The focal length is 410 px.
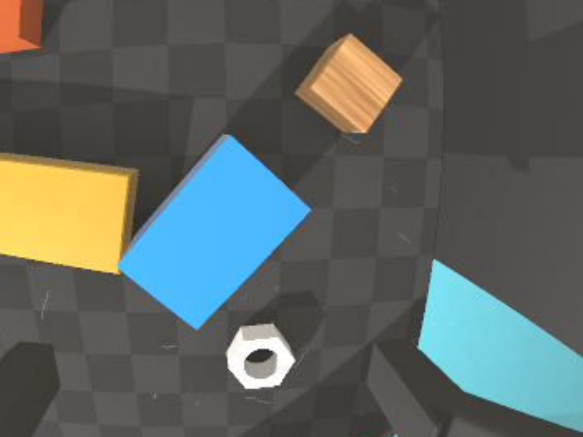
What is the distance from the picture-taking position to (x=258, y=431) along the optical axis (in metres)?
0.292

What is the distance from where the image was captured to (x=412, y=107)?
261 millimetres

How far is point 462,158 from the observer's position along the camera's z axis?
777 millimetres

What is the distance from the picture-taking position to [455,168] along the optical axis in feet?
2.635

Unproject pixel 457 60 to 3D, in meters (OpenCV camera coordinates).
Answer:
(0.354, -0.320, 0.754)

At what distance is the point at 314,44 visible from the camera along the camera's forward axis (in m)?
0.238

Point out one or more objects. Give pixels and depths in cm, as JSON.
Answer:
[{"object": "cube", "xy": [349, 85], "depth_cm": 20.9}, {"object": "block", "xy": [211, 231], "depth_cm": 18.7}, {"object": "nut", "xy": [261, 369], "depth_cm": 26.9}]

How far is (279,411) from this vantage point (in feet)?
0.955

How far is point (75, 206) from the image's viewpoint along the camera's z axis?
0.197 m

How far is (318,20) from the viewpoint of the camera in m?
0.235

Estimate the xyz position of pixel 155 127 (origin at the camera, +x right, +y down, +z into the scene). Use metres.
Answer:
(-0.080, -0.055, 0.228)
